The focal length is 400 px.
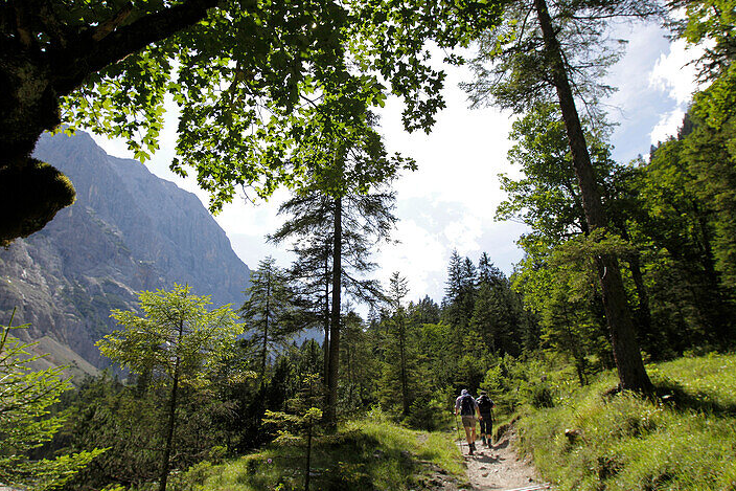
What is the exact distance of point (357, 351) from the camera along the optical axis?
69.8ft

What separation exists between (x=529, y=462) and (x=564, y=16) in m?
11.7

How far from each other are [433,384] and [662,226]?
20716 mm

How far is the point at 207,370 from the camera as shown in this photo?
8.96 m

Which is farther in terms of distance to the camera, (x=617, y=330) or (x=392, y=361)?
(x=392, y=361)

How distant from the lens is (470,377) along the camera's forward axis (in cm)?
3053

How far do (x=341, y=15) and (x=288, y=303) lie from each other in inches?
581

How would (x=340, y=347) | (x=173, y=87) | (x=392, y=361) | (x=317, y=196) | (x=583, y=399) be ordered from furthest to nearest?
(x=392, y=361) > (x=340, y=347) > (x=317, y=196) > (x=583, y=399) > (x=173, y=87)

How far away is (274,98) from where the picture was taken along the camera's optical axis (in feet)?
16.8

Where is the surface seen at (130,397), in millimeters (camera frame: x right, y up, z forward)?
(-7944, -4953, 13011)

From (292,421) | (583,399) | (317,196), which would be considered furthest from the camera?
(317,196)

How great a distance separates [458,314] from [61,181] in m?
54.8

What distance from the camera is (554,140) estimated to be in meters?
19.5

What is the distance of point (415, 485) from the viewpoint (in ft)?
35.0

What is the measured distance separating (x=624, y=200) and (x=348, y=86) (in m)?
21.7

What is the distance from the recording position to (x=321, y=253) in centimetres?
1769

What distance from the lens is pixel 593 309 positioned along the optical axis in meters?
21.3

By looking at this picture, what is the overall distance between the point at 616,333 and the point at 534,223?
37.8 feet

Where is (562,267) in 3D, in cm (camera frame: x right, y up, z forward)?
(462, -47, 984)

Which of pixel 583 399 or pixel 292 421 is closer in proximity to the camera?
pixel 292 421

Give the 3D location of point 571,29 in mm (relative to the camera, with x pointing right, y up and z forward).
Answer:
(5281, 5708, 10395)

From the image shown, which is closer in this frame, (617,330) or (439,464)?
(617,330)

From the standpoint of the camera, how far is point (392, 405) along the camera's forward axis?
2972cm
